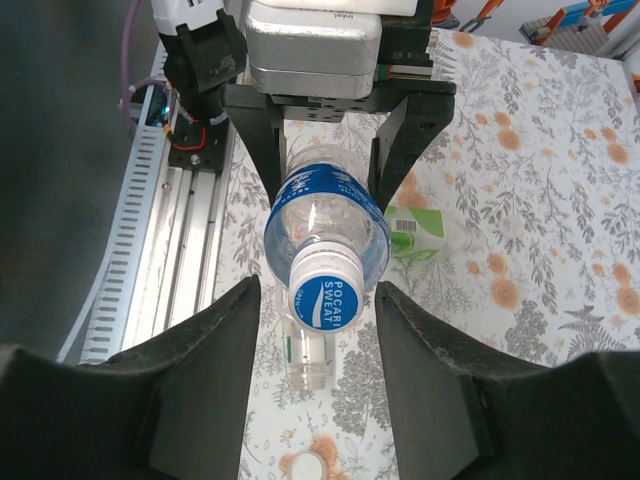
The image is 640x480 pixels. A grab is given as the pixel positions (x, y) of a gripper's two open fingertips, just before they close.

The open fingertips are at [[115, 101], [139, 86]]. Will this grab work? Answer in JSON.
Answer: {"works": false, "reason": "slips"}

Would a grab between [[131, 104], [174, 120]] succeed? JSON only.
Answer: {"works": false, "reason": "finger_hits_object"}

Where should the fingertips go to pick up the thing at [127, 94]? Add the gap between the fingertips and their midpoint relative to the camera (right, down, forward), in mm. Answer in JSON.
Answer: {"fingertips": [[113, 89], [141, 98]], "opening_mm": 39, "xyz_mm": [-268, -199, 538]}

